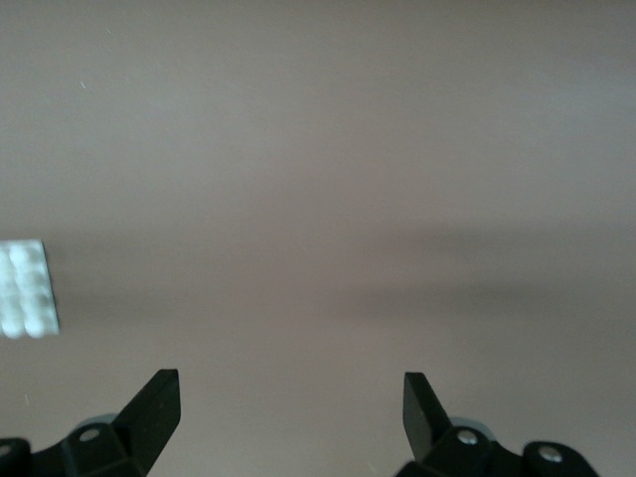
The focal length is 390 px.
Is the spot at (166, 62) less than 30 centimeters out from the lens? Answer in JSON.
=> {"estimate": false}
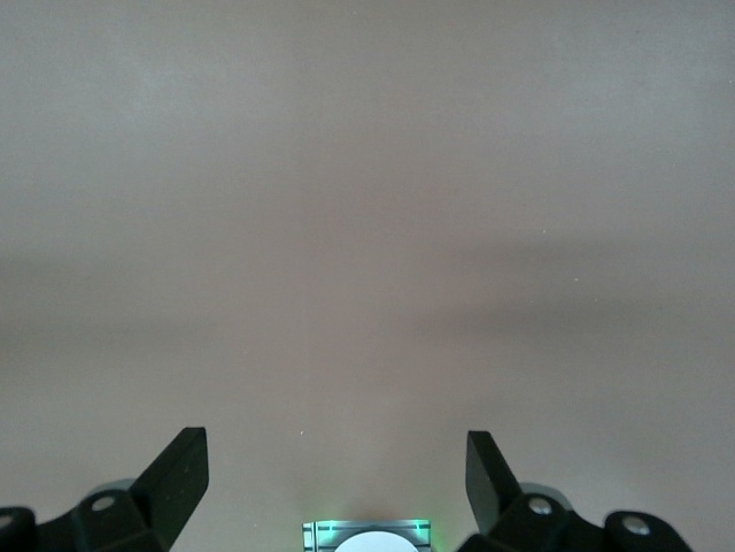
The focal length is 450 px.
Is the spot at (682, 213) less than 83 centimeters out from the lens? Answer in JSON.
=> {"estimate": true}
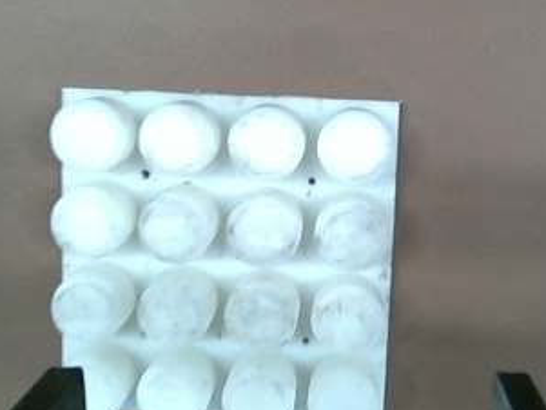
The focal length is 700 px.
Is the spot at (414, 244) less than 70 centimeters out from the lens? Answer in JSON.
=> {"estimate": true}
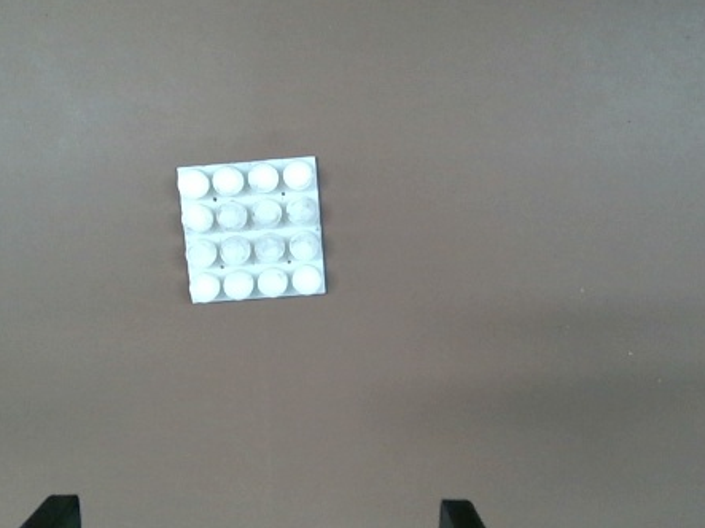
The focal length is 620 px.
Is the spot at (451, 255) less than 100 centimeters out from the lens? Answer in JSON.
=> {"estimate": true}
